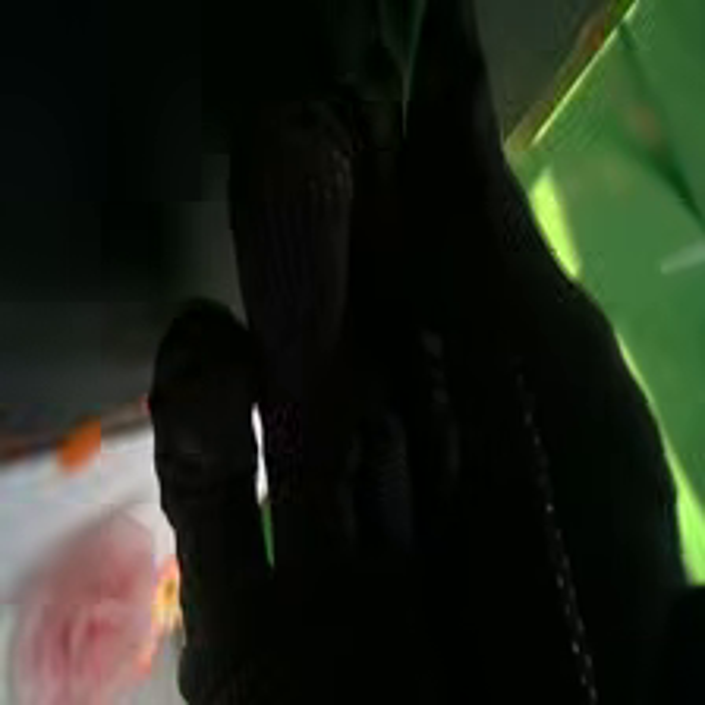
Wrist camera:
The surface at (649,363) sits 45.9 inches from the camera.
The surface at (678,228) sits 46.4 inches from the camera.
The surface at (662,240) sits 46.6 inches from the camera.
